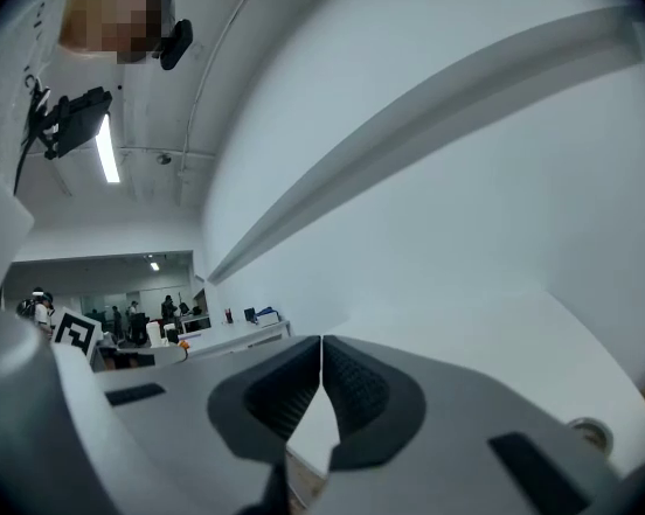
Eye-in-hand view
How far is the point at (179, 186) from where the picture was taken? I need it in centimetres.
258.1 centimetres
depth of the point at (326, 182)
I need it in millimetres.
873 millimetres
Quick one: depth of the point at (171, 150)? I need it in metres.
1.835 metres
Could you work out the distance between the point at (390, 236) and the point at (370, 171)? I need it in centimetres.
30.0 centimetres
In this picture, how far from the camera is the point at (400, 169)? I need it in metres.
0.614 metres
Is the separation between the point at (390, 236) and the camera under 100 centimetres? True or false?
true
